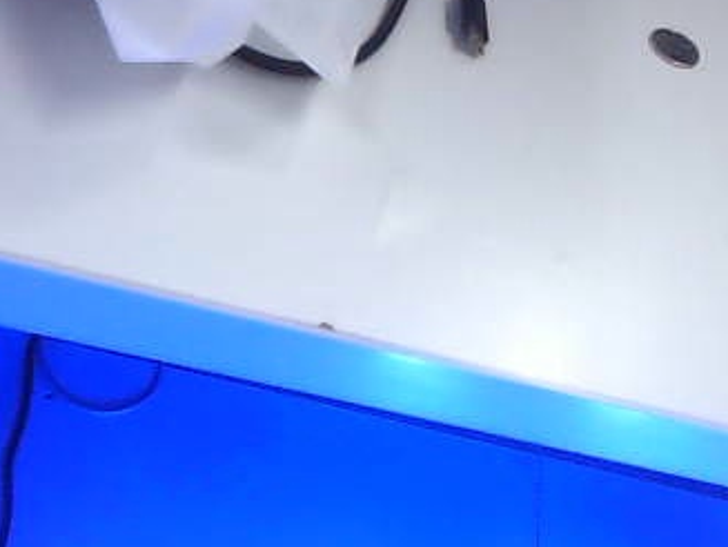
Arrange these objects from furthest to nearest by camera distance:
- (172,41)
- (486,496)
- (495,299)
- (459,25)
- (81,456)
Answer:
(486,496), (81,456), (459,25), (495,299), (172,41)

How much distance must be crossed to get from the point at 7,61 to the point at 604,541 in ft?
2.270

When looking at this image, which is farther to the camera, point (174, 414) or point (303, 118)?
point (174, 414)

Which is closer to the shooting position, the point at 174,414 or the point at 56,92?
the point at 56,92

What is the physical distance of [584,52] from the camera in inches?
12.84

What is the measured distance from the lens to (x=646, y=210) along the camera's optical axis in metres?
0.288

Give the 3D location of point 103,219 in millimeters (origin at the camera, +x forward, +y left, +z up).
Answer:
(236, 58, 12)

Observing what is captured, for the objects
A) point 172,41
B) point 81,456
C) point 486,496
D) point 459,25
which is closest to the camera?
point 172,41

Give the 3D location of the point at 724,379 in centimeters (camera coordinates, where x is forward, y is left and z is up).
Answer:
(25.7, -9.5, -2.8)

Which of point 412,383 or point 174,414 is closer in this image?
point 412,383

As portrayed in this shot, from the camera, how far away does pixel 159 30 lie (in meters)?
0.228

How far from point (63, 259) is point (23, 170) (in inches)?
1.01

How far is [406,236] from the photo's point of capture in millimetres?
257

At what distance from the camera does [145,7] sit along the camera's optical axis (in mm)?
229

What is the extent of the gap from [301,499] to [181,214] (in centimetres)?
56.4

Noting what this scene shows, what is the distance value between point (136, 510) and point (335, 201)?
1.760ft

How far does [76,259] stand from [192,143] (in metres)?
0.045

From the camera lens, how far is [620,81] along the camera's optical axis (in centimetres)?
32.2

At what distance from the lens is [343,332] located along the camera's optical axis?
234 mm

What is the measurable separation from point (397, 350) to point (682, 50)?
0.177 metres

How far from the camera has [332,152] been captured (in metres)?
0.267

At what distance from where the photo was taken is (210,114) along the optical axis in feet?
0.865

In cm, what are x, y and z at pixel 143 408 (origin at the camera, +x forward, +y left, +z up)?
(78.5, 16.5, -10.2)
